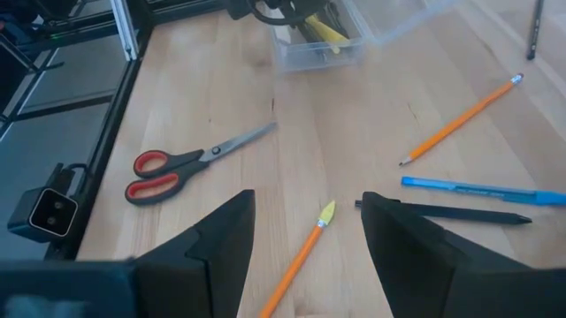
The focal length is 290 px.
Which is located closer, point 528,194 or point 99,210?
point 528,194

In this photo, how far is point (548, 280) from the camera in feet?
0.130

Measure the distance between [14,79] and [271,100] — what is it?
268.8 centimetres

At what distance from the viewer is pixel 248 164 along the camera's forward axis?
1.104 ft

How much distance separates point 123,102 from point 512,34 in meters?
0.573

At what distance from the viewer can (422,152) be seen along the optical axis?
0.300 m

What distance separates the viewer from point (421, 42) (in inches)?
15.72

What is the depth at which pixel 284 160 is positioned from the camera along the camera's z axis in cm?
33.0

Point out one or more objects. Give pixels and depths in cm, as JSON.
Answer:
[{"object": "black pen", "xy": [442, 212], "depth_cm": 26.1}, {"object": "orange pencil", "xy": [299, 258], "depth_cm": 26.0}, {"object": "blue pen", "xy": [482, 187], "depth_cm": 26.6}]

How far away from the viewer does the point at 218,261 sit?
0.063m

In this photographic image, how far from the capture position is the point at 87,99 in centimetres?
186.8

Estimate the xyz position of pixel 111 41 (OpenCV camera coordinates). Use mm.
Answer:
(-352, -237, 574)

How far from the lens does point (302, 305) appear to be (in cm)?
24.2

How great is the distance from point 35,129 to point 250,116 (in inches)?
83.16

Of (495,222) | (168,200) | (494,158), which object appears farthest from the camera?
(168,200)

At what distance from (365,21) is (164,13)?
1.292 feet

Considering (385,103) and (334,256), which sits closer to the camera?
(334,256)

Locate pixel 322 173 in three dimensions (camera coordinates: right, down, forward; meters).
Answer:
(0.040, 0.016, 0.311)
